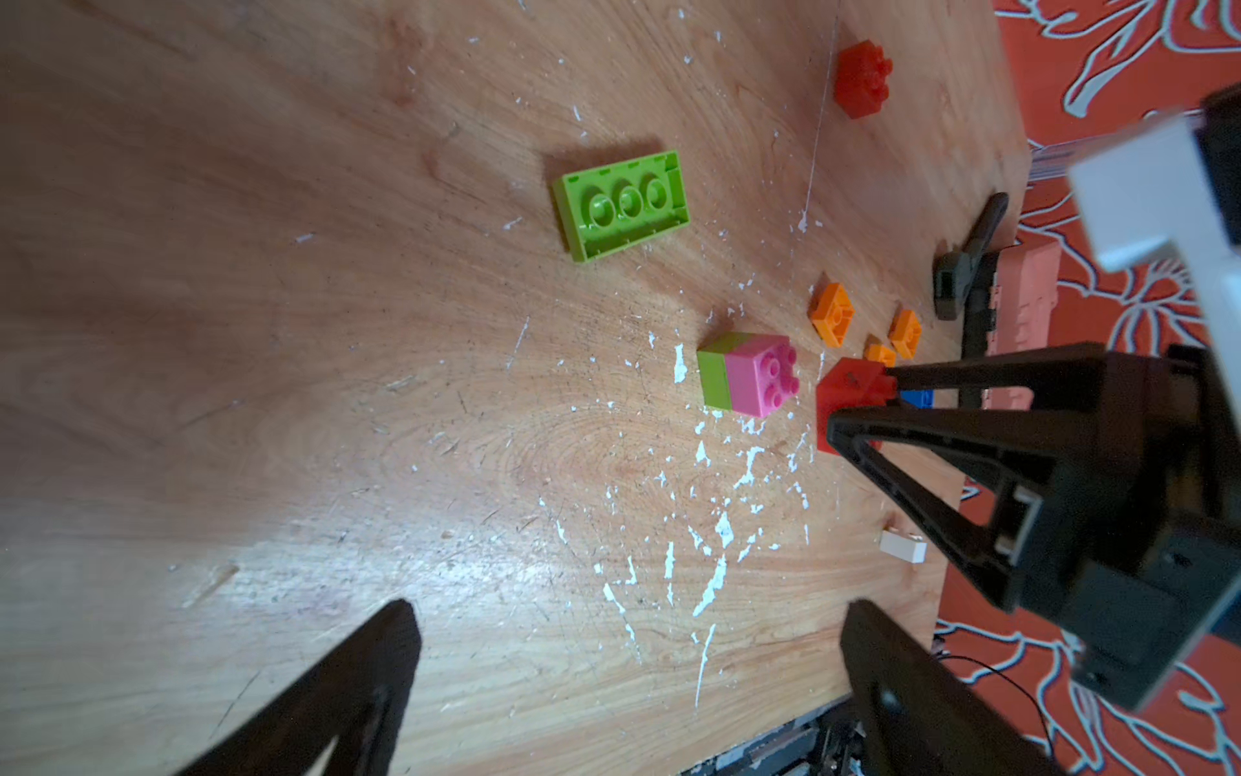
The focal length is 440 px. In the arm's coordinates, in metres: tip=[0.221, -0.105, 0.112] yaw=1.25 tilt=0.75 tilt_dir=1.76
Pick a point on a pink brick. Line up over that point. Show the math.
Pink brick: pixel (764, 383)
Where the gripper would land: (470, 487)
Error right in the picture ≈ 0.136 m
Error up in the picture ≈ 0.031 m
Picture right, in the arm's axes = (cos(yaw), sin(yaw)) = (cos(1.25), sin(1.25)) = (0.315, 0.949)
Picture up, in the arm's axes = (-sin(yaw), cos(yaw)) = (-0.949, 0.315)
Move = error right · picture right + error up · picture up = 0.136 · (0.315, 0.949) + 0.031 · (-0.949, 0.315) = (0.013, 0.139) m
Target = tip + move = (0.221, -0.105) + (0.013, 0.139) = (0.234, 0.034) m
Length of the move = √(0.013² + 0.139²) = 0.140 m
Already lined up (within 0.02 m)? 0.140 ≥ 0.02, so no
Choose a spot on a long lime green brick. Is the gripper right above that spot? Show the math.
Long lime green brick: pixel (618, 203)
Where the gripper would land: (470, 487)
Error right in the picture ≈ 0.063 m
Error up in the picture ≈ 0.106 m
Picture right, in the arm's axes = (cos(yaw), sin(yaw)) = (cos(1.25), sin(1.25)) = (0.315, 0.949)
Picture up, in the arm's axes = (-sin(yaw), cos(yaw)) = (-0.949, 0.315)
Move = error right · picture right + error up · picture up = 0.063 · (0.315, 0.949) + 0.106 · (-0.949, 0.315) = (-0.081, 0.093) m
Target = tip + move = (0.221, -0.105) + (-0.081, 0.093) = (0.140, -0.012) m
Length of the move = √((-0.081)² + 0.093²) = 0.123 m
Lined up (within 0.02 m)? 0.123 ≥ 0.02, so no
